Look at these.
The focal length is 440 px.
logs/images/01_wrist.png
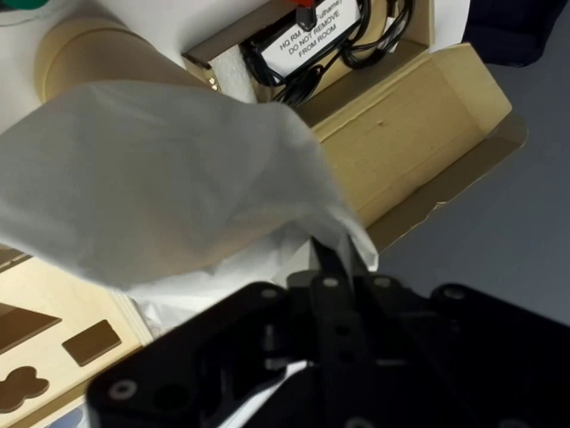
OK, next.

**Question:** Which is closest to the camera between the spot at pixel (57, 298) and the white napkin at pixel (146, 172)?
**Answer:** It's the white napkin at pixel (146, 172).

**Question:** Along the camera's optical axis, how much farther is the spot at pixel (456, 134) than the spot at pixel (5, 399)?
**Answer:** 195 millimeters.

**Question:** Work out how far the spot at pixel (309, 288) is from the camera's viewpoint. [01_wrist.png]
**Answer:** I'd estimate 128 millimeters.

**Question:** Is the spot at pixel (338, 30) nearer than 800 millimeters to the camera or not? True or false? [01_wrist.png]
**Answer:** True.

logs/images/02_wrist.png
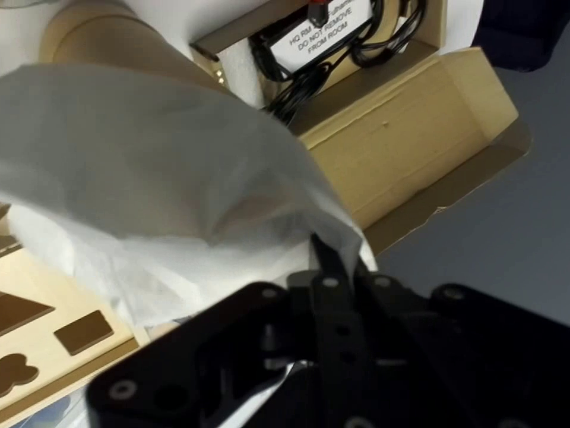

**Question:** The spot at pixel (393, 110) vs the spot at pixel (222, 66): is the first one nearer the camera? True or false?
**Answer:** False.

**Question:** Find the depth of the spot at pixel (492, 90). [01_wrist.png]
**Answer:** Its depth is about 483 millimeters.

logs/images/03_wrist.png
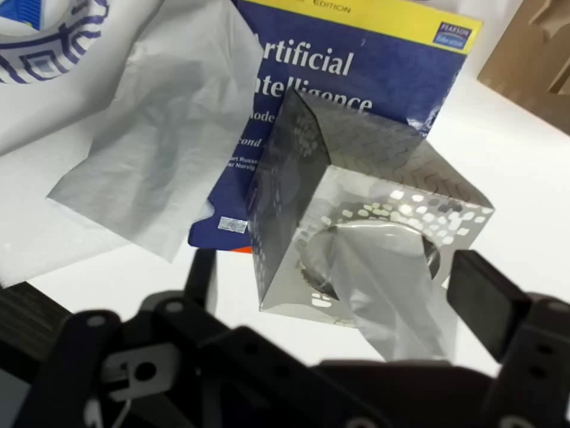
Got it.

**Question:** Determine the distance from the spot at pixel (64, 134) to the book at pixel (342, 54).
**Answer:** Just about 229 millimeters.

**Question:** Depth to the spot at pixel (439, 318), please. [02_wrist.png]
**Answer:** The spot at pixel (439, 318) sits about 106 millimeters away.

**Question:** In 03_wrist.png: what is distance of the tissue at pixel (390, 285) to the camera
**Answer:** It's 217 millimeters away.

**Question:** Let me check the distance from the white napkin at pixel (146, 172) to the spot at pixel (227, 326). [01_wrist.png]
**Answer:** roughly 92 millimeters

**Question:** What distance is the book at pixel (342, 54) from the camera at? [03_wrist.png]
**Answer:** About 324 millimeters.

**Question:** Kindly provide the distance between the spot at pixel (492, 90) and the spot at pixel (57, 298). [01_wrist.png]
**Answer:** Just about 463 millimeters.

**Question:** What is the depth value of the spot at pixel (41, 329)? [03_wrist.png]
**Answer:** It's roughly 1629 millimeters from the lens.

